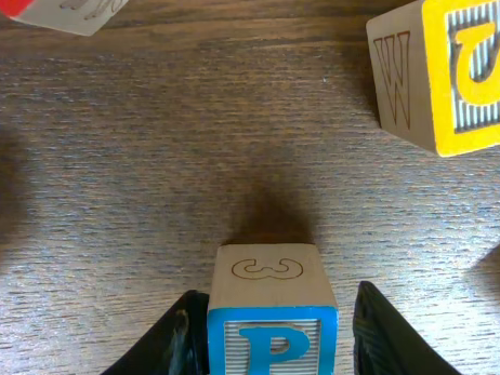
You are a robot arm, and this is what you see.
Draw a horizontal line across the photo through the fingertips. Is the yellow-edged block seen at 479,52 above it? Yes.
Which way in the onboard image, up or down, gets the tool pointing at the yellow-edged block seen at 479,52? Up.
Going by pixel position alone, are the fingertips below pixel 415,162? Yes.
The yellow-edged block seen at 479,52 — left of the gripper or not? No.
